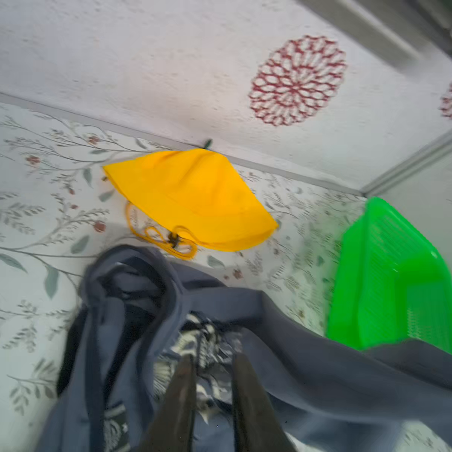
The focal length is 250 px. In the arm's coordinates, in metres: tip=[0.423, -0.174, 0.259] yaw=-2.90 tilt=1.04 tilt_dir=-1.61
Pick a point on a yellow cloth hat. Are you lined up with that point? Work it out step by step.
Yellow cloth hat: at (186, 187)
Where the gripper would land if lowered vertically: (125, 374)
Gap right in the picture ≈ 0.057 m
Gap up in the picture ≈ 0.255 m
Picture right, in the arm's axes = (cos(yaw), sin(yaw)) = (cos(-2.90), sin(-2.90)) = (-0.971, -0.239)
Picture up, in the arm's axes = (-sin(yaw), cos(yaw)) = (0.239, -0.971)
Move = gap right · picture right + gap up · picture up = 0.057 · (-0.971, -0.239) + 0.255 · (0.239, -0.971) = (0.006, -0.261) m
Target = tip + move = (0.423, -0.174) + (0.006, -0.261) = (0.429, -0.435) m
Length of the move = √(0.006² + (-0.261)²) = 0.261 m
Lined up (within 0.02 m)? 0.261 ≥ 0.02, so no
